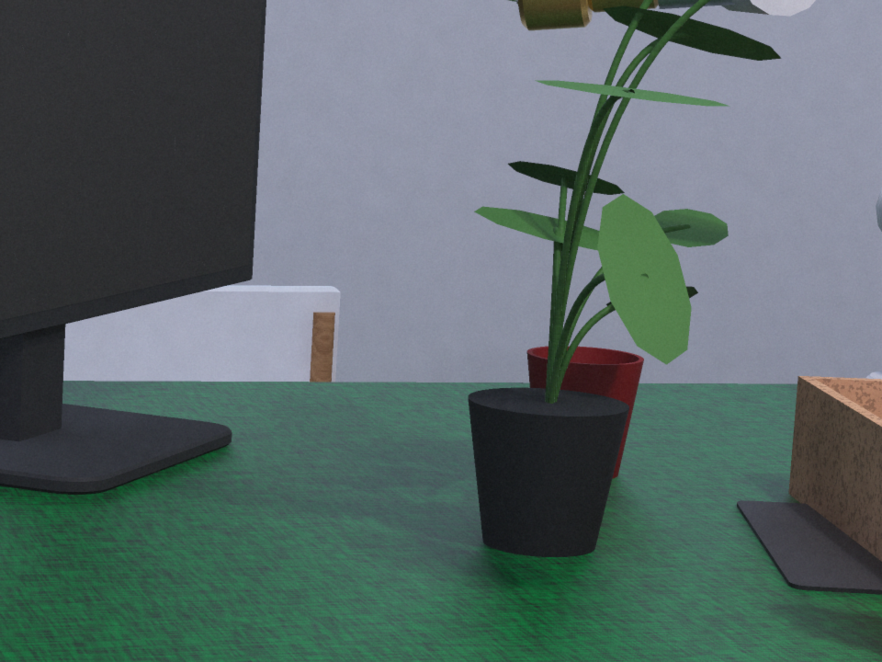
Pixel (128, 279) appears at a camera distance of 1.74 metres.
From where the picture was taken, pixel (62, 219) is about 1.64 metres away.
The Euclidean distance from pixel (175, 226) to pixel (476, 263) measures 2.70 metres.
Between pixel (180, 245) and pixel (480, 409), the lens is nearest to pixel (480, 409).
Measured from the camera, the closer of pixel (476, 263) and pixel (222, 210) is pixel (222, 210).
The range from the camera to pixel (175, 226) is 1.80 metres.
